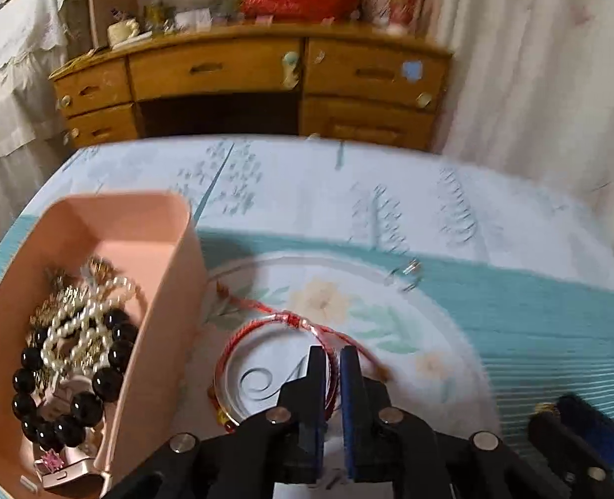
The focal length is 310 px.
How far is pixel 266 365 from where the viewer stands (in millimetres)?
141

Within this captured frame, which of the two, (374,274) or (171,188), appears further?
(171,188)

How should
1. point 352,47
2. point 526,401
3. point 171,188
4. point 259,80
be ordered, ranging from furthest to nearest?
point 259,80 > point 352,47 > point 171,188 > point 526,401

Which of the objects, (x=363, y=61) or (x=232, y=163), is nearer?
(x=232, y=163)

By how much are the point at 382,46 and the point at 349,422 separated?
0.74m

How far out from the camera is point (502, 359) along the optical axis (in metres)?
0.14

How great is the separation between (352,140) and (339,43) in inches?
10.63

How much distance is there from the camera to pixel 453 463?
0.06 meters

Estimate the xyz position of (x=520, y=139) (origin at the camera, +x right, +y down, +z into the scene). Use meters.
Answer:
(0.328, -0.183, 0.374)

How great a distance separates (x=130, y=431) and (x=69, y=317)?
9.2 cm

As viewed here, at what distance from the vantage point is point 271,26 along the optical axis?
0.59 m

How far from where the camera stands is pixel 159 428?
0.344 ft

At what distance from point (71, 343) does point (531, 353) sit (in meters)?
0.27

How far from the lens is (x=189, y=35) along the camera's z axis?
0.59 meters

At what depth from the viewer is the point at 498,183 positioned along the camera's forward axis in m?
0.27

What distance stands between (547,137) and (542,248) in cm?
28.0

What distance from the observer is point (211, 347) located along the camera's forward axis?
0.15 metres

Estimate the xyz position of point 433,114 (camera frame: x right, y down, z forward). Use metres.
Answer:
(0.315, -0.354, 0.684)

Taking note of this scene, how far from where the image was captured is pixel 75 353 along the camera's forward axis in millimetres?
110

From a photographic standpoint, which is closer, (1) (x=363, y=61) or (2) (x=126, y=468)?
(2) (x=126, y=468)

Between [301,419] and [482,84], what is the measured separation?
0.65 m

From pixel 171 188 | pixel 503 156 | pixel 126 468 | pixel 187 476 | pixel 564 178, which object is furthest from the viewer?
pixel 503 156

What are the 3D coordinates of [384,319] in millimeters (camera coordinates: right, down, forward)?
(42, 38, 160)
